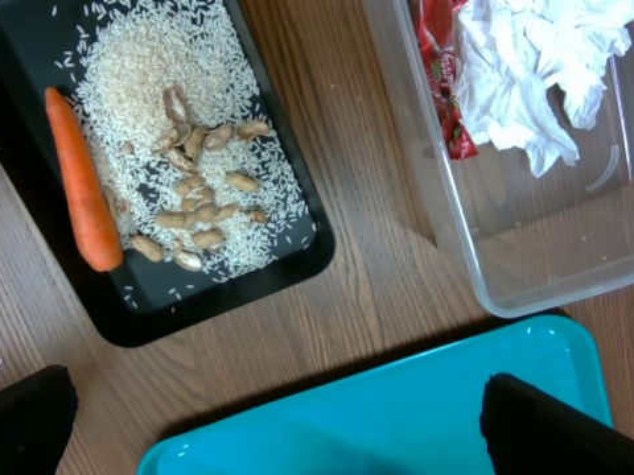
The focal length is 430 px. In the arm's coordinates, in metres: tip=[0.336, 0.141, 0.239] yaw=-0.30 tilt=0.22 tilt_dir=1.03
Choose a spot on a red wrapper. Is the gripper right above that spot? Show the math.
Red wrapper: at (439, 48)
Spot straight below the gripper: (263, 207)
Offset right in the picture ≈ 0.112 m
Offset up in the picture ≈ 0.110 m
Picture right, in the arm's axes = (cos(yaw), sin(yaw)) = (cos(-0.30), sin(-0.30)) = (0.955, -0.296)
Picture up, in the arm's axes = (-sin(yaw), cos(yaw)) = (0.296, 0.955)
Move = offset right × picture right + offset up × picture up = 0.112 × (0.955, -0.296) + 0.110 × (0.296, 0.955) = (0.140, 0.072) m
Goal = tip + move = (0.336, 0.141) + (0.140, 0.072) = (0.476, 0.213) m
Distance to move = √(0.140² + 0.072²) = 0.157 m
Lined up (within 0.02 m)? 0.157 ≥ 0.02, so no
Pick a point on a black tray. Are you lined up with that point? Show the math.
Black tray: at (4, 100)
Spot straight below the gripper: (263, 207)
Offset right in the picture ≈ -0.183 m
Offset up in the picture ≈ 0.078 m
Picture right, in the arm's axes = (cos(yaw), sin(yaw)) = (cos(-0.30), sin(-0.30)) = (0.955, -0.296)
Picture up, in the arm's axes = (-sin(yaw), cos(yaw)) = (0.296, 0.955)
Move = offset right × picture right + offset up × picture up = -0.183 × (0.955, -0.296) + 0.078 × (0.296, 0.955) = (-0.152, 0.129) m
Goal = tip + move = (0.336, 0.141) + (-0.152, 0.129) = (0.184, 0.270) m
Distance to move = √((-0.152)² + 0.129²) = 0.199 m
Lined up (within 0.02 m)? 0.199 ≥ 0.02, so no
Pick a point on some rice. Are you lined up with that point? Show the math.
Rice: at (165, 45)
Spot straight below the gripper: (263, 207)
Offset right in the picture ≈ -0.068 m
Offset up in the picture ≈ 0.115 m
Picture right, in the arm's axes = (cos(yaw), sin(yaw)) = (cos(-0.30), sin(-0.30)) = (0.955, -0.296)
Picture up, in the arm's axes = (-sin(yaw), cos(yaw)) = (0.296, 0.955)
Move = offset right × picture right + offset up × picture up = -0.068 × (0.955, -0.296) + 0.115 × (0.296, 0.955) = (-0.031, 0.130) m
Goal = tip + move = (0.336, 0.141) + (-0.031, 0.130) = (0.305, 0.271) m
Distance to move = √((-0.031)² + 0.130²) = 0.134 m
Lined up (within 0.02 m)? 0.134 ≥ 0.02, so no
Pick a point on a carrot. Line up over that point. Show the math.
Carrot: at (95, 230)
Spot straight below the gripper: (263, 207)
Offset right in the picture ≈ -0.121 m
Offset up in the picture ≈ -0.012 m
Picture right, in the arm's axes = (cos(yaw), sin(yaw)) = (cos(-0.30), sin(-0.30)) = (0.955, -0.296)
Picture up, in the arm's axes = (-sin(yaw), cos(yaw)) = (0.296, 0.955)
Move = offset right × picture right + offset up × picture up = -0.121 × (0.955, -0.296) + (-0.012) × (0.296, 0.955) = (-0.119, 0.024) m
Goal = tip + move = (0.336, 0.141) + (-0.119, 0.024) = (0.217, 0.165) m
Distance to move = √((-0.119)² + 0.024²) = 0.121 m
Lined up already (within 0.02 m)? 0.121 ≥ 0.02, so no
